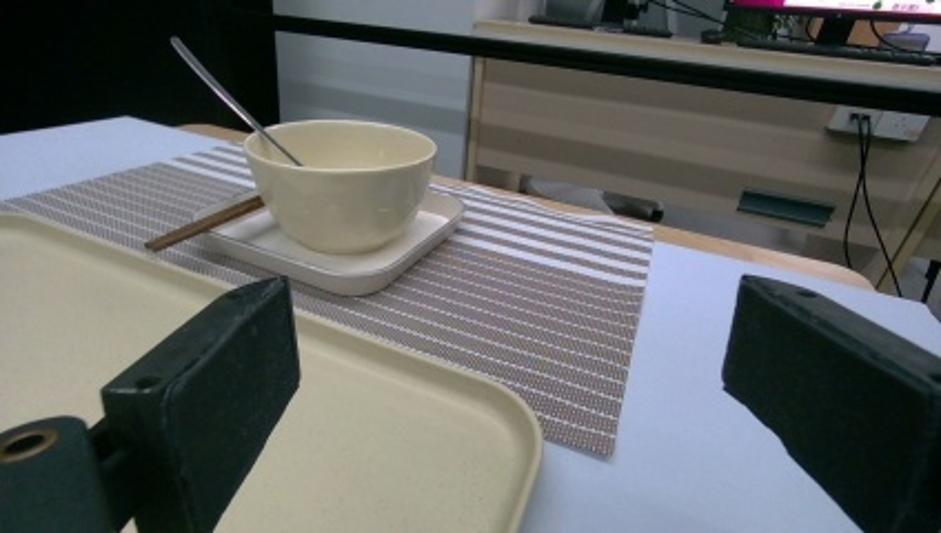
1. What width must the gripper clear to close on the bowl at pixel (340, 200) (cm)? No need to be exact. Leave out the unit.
10
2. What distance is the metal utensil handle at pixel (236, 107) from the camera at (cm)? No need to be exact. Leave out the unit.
30
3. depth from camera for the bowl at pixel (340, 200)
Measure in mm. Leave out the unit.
271
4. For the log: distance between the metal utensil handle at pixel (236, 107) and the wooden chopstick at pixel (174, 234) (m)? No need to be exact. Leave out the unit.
0.09
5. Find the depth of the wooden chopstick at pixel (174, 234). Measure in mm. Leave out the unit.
290
